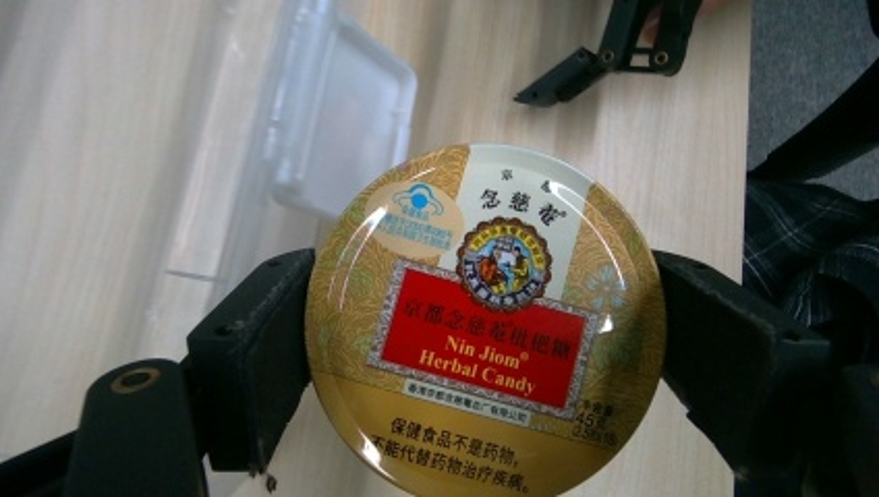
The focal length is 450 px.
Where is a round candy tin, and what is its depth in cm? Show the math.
Position in the image: (486, 311)
Edge pixels: (307, 319), (664, 319)
Size in the image = 664 - 307 = 357 px
Physical size ≈ 6.5 cm
Distance from the camera = focal length · physical size / size in the image = 450 · 6.5 / 357 = 8.2 cm
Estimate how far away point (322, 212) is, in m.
0.148
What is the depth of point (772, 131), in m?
0.991
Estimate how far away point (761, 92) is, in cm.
100.1
